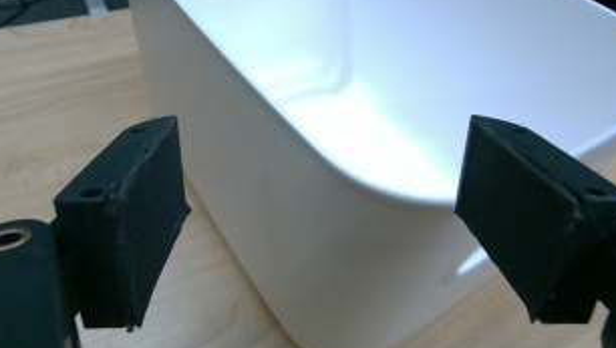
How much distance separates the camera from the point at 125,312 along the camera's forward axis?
0.08m

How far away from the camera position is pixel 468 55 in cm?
29.6

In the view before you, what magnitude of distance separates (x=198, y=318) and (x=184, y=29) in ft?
0.50

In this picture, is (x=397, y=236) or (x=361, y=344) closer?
(x=397, y=236)

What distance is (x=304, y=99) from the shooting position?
372 mm

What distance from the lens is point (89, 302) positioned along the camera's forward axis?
0.08 m

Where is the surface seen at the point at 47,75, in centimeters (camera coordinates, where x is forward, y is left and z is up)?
(35.1, 21.6, 8.2)

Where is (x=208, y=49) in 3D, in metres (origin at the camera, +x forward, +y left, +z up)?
(0.176, 0.041, 0.051)

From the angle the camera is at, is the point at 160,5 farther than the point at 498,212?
Yes

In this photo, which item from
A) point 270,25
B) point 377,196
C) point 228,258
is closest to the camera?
point 377,196

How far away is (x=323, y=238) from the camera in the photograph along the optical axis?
0.512ft

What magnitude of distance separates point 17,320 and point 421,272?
0.447ft

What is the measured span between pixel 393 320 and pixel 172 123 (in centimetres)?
14.1

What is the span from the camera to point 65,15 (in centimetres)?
155.1

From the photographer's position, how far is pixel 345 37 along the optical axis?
0.37 m

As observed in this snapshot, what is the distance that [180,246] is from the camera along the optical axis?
269 mm

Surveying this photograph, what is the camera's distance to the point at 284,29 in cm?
35.6

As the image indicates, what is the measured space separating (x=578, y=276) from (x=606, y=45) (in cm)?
20.8

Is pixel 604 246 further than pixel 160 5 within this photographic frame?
No

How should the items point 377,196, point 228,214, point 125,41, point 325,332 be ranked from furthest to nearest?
1. point 125,41
2. point 228,214
3. point 325,332
4. point 377,196

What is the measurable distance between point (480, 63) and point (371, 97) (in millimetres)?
102

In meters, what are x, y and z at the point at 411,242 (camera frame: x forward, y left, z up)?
(0.138, -0.032, -0.021)

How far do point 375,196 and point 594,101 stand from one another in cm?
19.1
